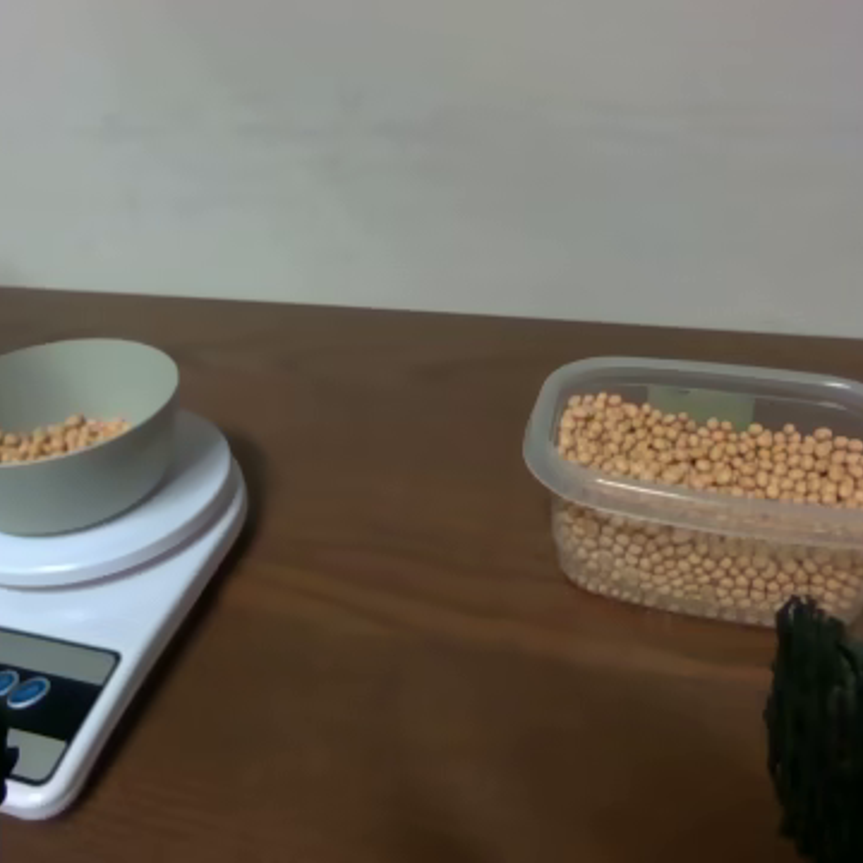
**Give the lateral move that would center the gripper on the scale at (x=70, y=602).**
12.5 cm left, roughly.

**Would the gripper have to move left or right to meet the bowl at (x=109, y=379)?**
Left for the bowl at (x=109, y=379).

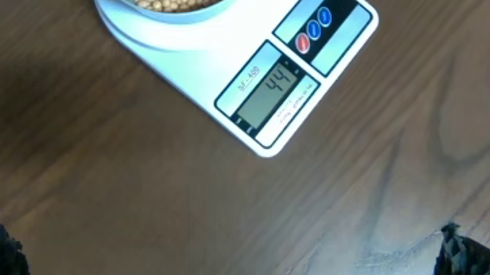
**Give the lateral move that would center the gripper on the display.**
3.7 cm right, roughly.

**Would the gripper have to move left or right to meet the white rectangular kitchen scale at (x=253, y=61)?**
Right for the white rectangular kitchen scale.

